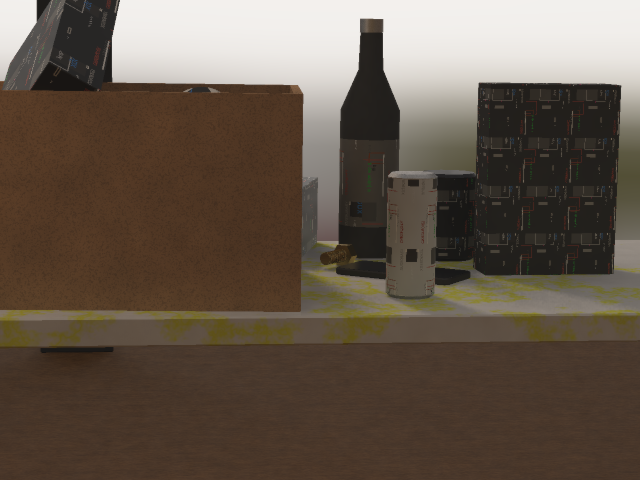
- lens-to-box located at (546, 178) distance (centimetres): 172
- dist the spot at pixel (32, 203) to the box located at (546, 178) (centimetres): 62
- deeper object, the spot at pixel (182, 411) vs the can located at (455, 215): spot at pixel (182, 411)
